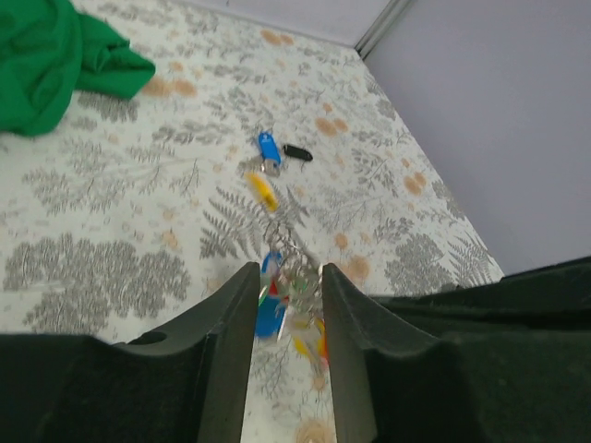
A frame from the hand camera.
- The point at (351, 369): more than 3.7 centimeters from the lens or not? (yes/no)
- Yes
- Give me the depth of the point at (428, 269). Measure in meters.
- The camera is 0.515 meters from the point at (428, 269).
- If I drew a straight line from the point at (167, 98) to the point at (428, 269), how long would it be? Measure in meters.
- It comes to 0.412 meters.
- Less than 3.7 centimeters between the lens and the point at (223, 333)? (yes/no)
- No
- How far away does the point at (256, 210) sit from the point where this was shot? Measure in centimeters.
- 39.9 centimeters, roughly.
